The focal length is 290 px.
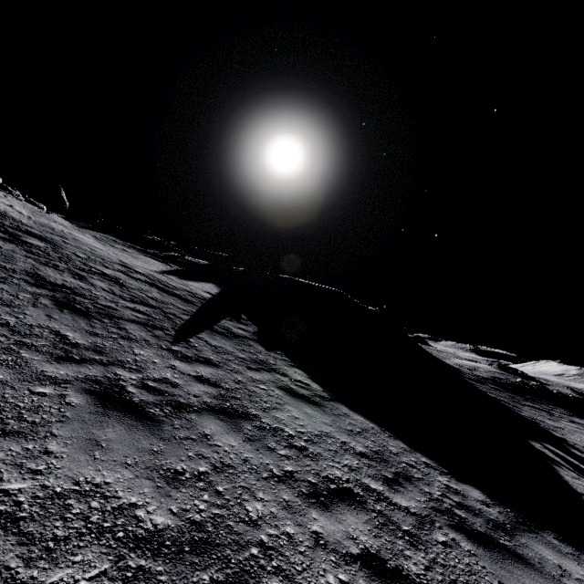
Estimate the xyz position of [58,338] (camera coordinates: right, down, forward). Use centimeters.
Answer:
(-431, 87, 539)

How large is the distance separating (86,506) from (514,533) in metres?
6.49

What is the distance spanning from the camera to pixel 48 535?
233cm

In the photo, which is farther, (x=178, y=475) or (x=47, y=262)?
(x=47, y=262)

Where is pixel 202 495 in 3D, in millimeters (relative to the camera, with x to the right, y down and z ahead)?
(-1008, 2277, 3275)

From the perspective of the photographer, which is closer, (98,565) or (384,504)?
(98,565)

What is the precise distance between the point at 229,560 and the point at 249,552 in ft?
0.76

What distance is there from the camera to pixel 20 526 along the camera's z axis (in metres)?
2.32

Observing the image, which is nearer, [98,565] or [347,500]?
[98,565]

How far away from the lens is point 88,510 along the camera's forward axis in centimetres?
263

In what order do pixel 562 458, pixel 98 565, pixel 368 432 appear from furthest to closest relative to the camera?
1. pixel 562 458
2. pixel 368 432
3. pixel 98 565

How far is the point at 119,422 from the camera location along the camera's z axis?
12.7ft

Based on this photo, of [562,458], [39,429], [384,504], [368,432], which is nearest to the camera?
[39,429]

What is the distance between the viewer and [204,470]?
365 cm

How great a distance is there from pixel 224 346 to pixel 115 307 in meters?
3.29

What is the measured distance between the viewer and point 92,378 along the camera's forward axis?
4617 mm

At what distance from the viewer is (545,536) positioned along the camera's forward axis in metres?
5.28

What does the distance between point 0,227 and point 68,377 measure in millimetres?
12879

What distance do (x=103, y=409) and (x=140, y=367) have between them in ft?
5.16

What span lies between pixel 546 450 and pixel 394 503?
11.8 meters

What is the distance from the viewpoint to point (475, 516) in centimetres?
503

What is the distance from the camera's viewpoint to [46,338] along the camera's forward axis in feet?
17.1

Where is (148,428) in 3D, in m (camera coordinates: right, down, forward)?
(-1.96, 1.87, 3.99)
